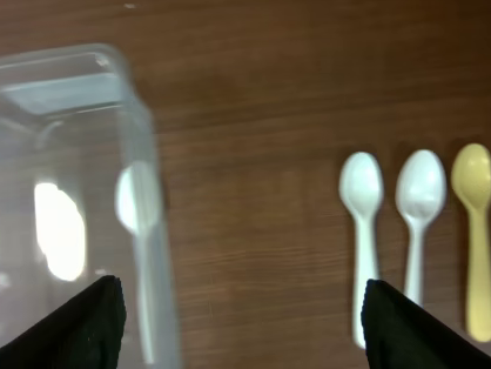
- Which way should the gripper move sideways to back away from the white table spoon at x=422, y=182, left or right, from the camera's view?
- left
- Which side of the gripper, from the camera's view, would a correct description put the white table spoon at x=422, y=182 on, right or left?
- right
